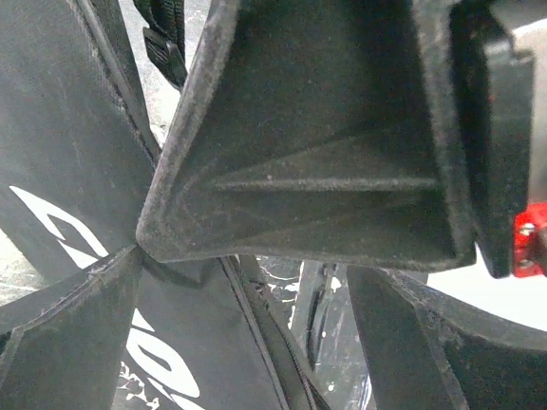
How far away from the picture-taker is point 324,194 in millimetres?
88

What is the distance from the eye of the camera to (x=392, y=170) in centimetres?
7.2

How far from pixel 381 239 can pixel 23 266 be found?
0.841 ft

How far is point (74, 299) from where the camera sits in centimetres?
9.1

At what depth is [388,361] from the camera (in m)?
0.106

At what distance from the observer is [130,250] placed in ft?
0.453

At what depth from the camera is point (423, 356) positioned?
86 mm

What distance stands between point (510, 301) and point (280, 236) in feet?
1.690

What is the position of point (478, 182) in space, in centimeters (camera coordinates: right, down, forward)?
(3.1, -0.3, 6.3)

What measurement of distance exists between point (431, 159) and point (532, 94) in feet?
0.062

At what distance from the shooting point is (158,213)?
0.315 feet

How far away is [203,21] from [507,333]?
30.6 cm

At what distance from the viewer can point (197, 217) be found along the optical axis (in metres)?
0.097

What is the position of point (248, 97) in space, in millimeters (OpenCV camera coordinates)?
(-5, -19, 73)

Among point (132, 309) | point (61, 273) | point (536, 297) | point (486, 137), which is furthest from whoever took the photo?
point (536, 297)

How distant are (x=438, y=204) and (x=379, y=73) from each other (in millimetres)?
25

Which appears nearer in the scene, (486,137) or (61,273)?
(486,137)

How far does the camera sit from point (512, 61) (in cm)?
4.6

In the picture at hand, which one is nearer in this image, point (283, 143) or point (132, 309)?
point (283, 143)

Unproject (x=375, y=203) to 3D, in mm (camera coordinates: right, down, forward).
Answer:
(21, 0, 87)

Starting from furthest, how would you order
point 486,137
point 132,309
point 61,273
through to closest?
point 61,273 > point 132,309 > point 486,137

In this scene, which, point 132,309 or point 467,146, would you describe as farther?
point 132,309
